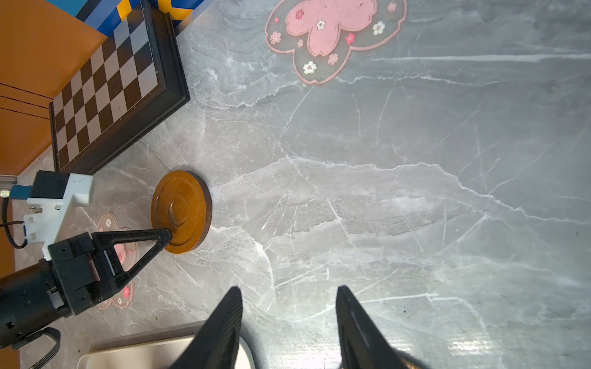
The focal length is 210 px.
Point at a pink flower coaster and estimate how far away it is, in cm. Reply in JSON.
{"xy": [335, 27], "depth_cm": 22.4}
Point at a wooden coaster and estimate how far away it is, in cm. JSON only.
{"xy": [181, 200], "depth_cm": 29.1}
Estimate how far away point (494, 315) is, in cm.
16.0
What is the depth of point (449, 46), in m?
0.18
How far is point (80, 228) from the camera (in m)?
0.41
